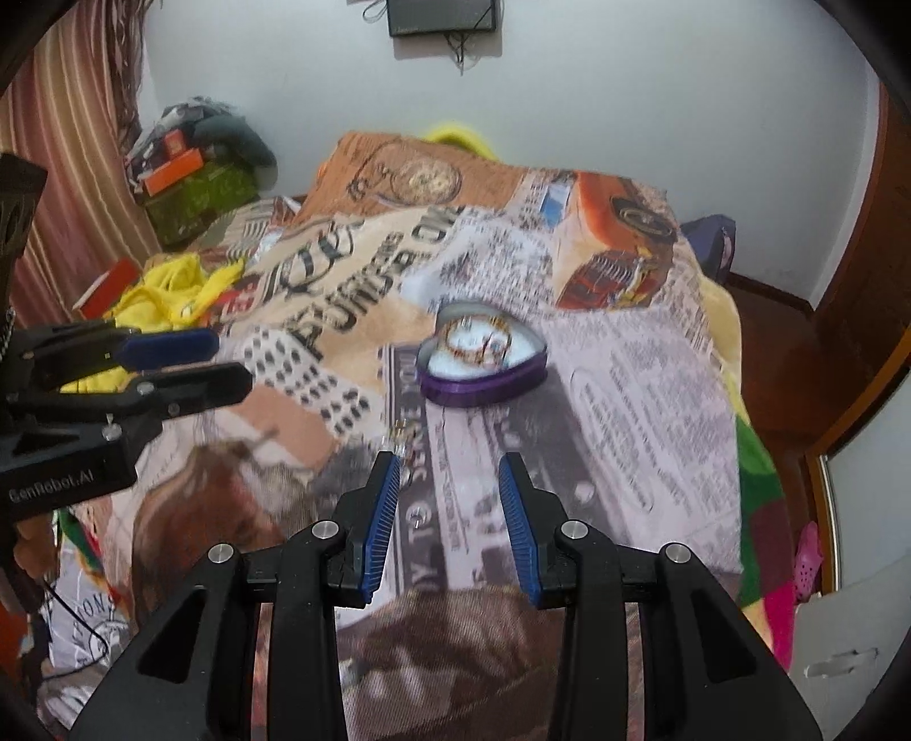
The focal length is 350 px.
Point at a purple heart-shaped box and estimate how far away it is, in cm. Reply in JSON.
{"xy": [504, 384], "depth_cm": 25.0}
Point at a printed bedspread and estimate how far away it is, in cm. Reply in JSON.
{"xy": [637, 428], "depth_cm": 23.4}
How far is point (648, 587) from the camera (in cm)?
6.0
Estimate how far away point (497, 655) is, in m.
0.134
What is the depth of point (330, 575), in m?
0.065
